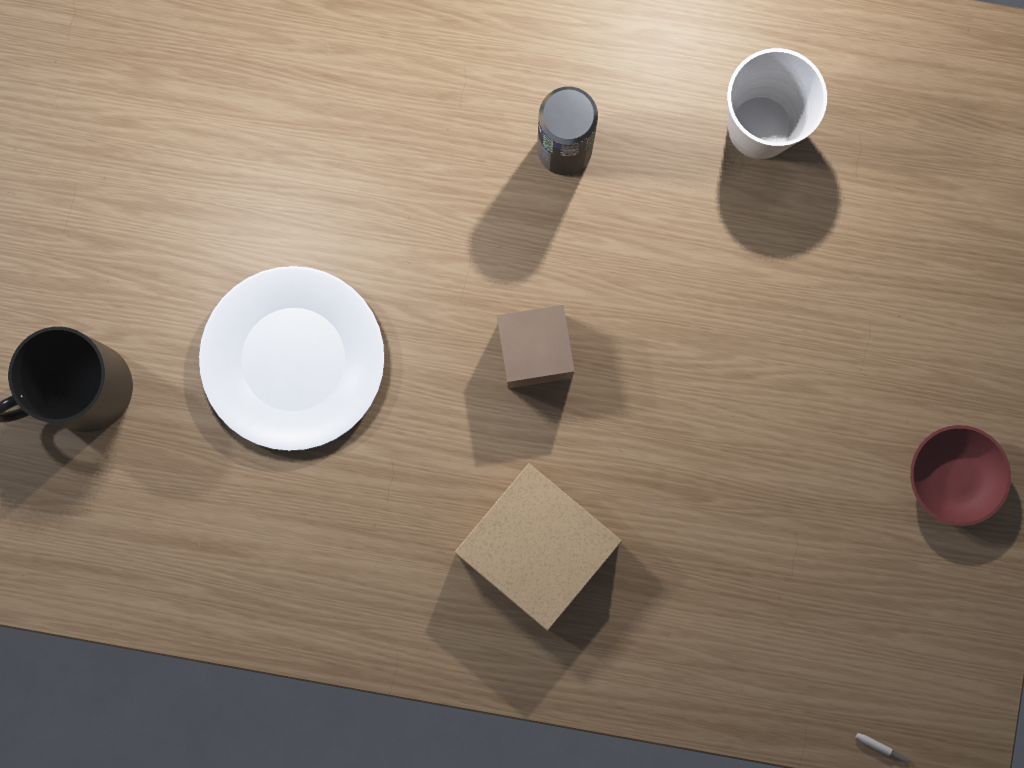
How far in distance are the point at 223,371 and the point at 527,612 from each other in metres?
0.367

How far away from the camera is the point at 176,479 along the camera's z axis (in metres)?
1.668

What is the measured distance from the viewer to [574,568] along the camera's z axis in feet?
5.277

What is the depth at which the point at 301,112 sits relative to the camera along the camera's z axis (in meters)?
1.703

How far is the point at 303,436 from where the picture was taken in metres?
1.658

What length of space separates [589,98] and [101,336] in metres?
0.519

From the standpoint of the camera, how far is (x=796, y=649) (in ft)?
5.410

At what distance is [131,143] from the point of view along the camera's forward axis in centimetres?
170.1

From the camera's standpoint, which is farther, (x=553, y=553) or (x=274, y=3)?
(x=274, y=3)

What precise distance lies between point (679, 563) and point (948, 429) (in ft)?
0.920

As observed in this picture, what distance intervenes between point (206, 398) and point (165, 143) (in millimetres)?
251

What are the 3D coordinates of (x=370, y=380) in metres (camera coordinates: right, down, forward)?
(-0.134, -0.003, 1.662)

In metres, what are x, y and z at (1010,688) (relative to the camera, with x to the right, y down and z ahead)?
(0.466, 0.285, 1.644)

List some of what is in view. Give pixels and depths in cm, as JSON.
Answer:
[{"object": "plate", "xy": [291, 358], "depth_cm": 167.5}, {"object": "bowl", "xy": [960, 475], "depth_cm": 166.1}]

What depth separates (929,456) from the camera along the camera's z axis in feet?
5.445

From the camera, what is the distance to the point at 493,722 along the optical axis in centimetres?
242.4
